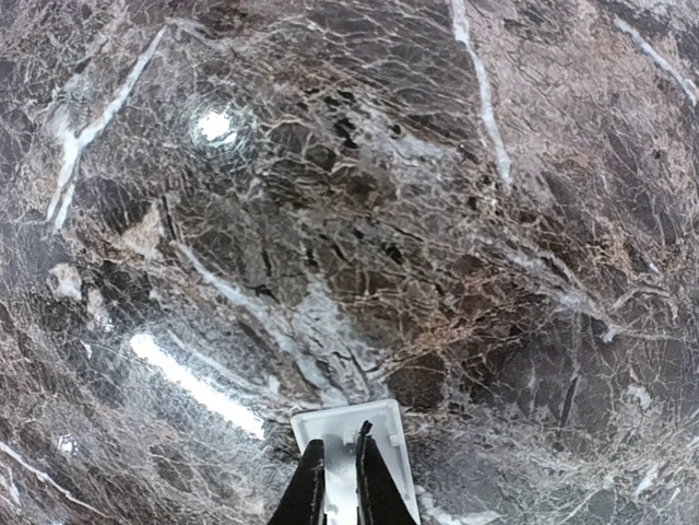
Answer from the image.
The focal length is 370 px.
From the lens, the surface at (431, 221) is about 9.0 cm away.
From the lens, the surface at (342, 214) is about 9.1 cm away.
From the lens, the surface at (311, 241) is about 9.2 cm away.
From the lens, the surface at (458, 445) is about 9.6 cm away.
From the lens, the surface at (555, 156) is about 8.6 cm away.
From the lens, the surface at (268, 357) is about 9.6 cm away.
